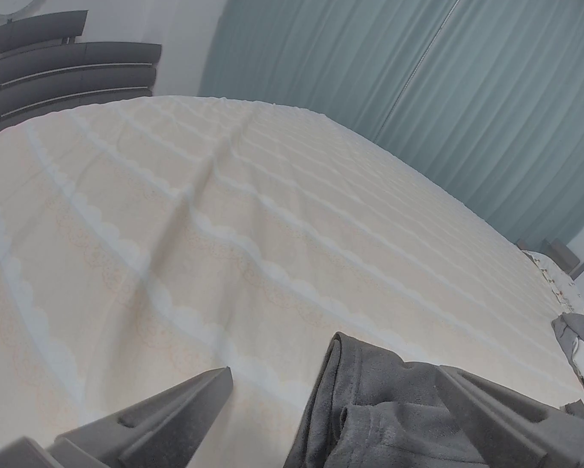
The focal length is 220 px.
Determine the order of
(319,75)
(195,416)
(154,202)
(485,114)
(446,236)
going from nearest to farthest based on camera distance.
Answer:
(195,416), (154,202), (446,236), (485,114), (319,75)

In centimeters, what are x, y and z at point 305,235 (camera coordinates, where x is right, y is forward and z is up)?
(1.3, 23.2, -0.1)

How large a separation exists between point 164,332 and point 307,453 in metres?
0.10

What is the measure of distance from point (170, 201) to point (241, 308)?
0.12 metres

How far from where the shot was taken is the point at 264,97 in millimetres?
1644

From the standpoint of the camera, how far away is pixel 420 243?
329mm

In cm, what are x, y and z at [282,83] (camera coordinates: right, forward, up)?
(-10.7, 153.5, 112.6)

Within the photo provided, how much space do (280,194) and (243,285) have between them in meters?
0.15

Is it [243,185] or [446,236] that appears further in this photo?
[446,236]

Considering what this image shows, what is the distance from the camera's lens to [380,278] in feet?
0.73

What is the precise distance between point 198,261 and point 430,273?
0.28m

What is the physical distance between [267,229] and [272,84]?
1774 mm

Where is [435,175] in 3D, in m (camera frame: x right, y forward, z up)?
(0.953, 1.305, 0.429)

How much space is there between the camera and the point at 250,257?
0.18 meters

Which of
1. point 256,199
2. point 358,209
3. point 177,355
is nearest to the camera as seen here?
point 177,355

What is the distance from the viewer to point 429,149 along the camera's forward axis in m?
1.27

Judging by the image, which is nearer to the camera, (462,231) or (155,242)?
(155,242)

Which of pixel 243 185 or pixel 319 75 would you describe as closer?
pixel 243 185

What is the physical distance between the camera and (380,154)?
36.57 inches

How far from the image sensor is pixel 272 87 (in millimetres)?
1580

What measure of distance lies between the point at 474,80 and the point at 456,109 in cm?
23.6

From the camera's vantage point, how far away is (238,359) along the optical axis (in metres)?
0.12

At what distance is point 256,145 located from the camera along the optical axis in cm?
39.1
